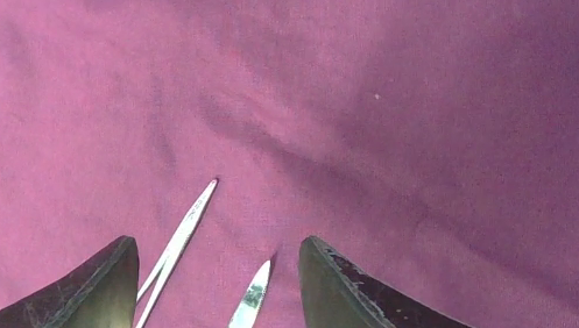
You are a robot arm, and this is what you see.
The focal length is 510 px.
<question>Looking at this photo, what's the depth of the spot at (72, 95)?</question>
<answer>10.6 in.</answer>
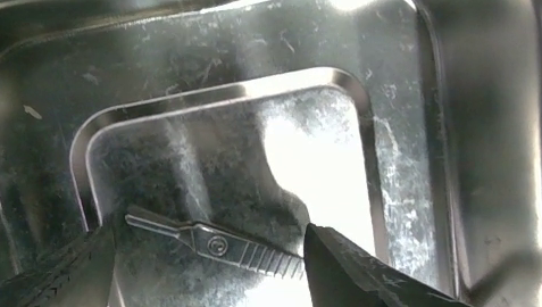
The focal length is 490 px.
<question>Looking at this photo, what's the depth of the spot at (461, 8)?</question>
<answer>5.6 in.</answer>
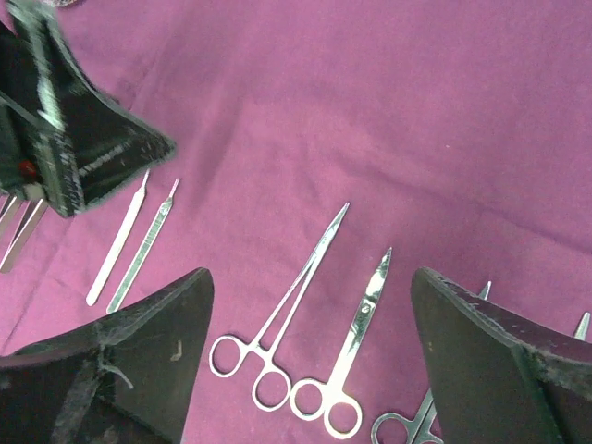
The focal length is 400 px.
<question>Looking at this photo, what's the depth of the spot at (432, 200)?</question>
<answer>11.4 in.</answer>
